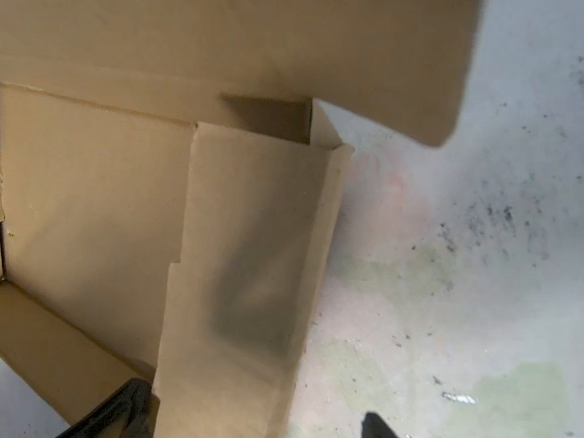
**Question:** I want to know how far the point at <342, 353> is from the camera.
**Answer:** Approx. 0.169 m

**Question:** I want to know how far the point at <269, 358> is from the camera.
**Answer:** Approx. 0.117 m

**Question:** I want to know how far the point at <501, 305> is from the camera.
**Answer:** Approx. 0.148 m

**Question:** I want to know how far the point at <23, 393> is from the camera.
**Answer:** Approx. 0.270 m

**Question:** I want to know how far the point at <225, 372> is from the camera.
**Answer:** Approx. 0.125 m

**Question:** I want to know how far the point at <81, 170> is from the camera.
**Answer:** Approx. 0.226 m

